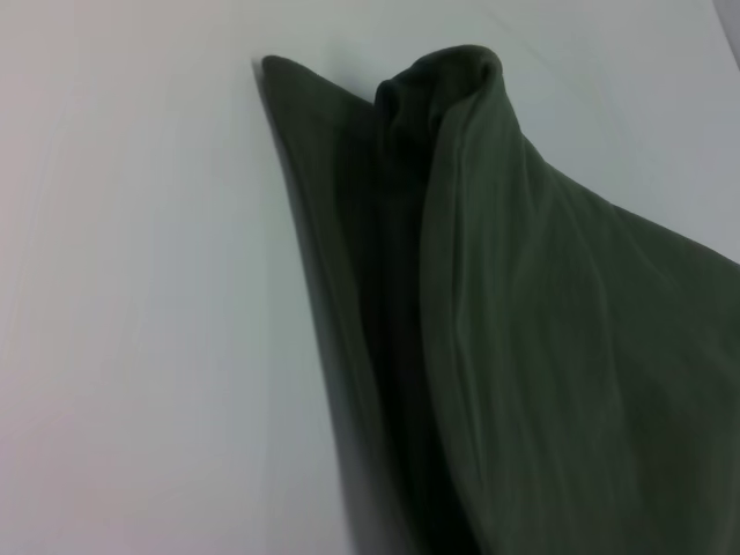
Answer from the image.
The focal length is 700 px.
estimated depth of the shirt at (555, 348) = 30 cm
closest between the spot at (723, 303) and the spot at (261, 520) = the spot at (261, 520)
the spot at (164, 61) depth from viewpoint = 21 cm
distance from camera to the spot at (526, 73) = 42 cm
viewer distance to the spot at (361, 297) = 22 cm
lens-to-spot at (431, 125) distance = 24 cm
point-to-point distance the spot at (599, 414)–the spot at (361, 297) = 14 cm
